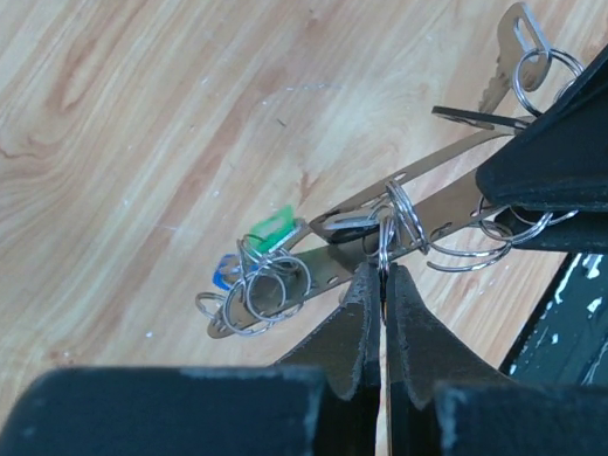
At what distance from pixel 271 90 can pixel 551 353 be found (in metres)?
0.297

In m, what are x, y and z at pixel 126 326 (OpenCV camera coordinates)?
(-0.115, 0.065, 0.360)

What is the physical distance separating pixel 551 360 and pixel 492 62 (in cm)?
24.2

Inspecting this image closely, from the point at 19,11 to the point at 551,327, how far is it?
0.431 metres

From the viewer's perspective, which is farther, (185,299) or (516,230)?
(185,299)

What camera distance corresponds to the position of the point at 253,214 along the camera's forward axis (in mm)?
358

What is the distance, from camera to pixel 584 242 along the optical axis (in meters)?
0.118

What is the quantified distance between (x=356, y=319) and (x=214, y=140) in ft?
0.892

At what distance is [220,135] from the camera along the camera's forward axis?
35.2 centimetres

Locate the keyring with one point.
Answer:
[385,242]

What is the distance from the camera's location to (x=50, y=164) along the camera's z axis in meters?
0.347

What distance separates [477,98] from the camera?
1.185 ft

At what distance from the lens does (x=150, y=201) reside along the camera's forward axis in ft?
1.158

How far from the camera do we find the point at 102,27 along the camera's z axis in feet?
1.117

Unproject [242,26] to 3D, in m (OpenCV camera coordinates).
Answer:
(-0.040, -0.135, 0.346)

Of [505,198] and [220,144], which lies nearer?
[505,198]

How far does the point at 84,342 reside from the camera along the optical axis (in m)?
0.359

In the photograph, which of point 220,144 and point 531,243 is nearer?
point 531,243
